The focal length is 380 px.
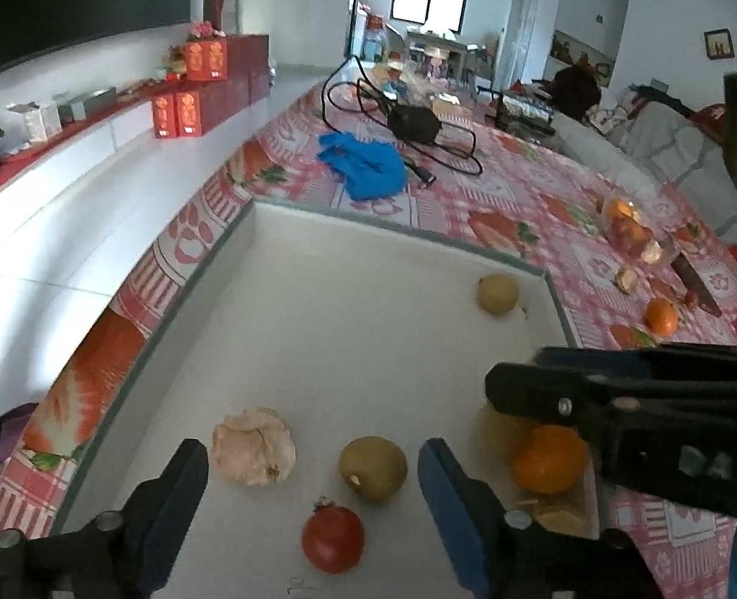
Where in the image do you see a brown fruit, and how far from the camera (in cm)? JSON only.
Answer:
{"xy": [373, 468], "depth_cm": 12.8}

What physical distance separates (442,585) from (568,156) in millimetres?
2362

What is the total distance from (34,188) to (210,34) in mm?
2024

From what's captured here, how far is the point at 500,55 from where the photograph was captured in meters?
4.733

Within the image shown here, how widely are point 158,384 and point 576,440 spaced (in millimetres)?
191

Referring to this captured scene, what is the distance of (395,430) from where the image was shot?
0.165 m

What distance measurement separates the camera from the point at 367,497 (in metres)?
0.128

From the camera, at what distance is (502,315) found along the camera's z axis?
9.65 inches

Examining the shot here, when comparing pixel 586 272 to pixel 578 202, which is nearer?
pixel 586 272

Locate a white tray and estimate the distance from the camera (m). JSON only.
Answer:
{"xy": [358, 275], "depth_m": 0.244}

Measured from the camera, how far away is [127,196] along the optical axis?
4.271 ft

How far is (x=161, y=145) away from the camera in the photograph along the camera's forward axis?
1732mm

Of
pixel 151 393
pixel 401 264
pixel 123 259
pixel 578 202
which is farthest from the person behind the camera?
pixel 123 259

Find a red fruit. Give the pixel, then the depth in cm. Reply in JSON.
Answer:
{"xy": [332, 538], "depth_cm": 10.7}

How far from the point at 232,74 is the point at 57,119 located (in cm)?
124.0

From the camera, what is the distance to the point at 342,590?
0.108m

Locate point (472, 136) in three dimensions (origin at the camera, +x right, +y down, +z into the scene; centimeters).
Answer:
(18.9, -28.7, 59.8)

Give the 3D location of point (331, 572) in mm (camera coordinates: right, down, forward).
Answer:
(-10, 95, 105)

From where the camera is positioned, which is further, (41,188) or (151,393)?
(41,188)

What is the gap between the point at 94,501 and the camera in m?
0.096
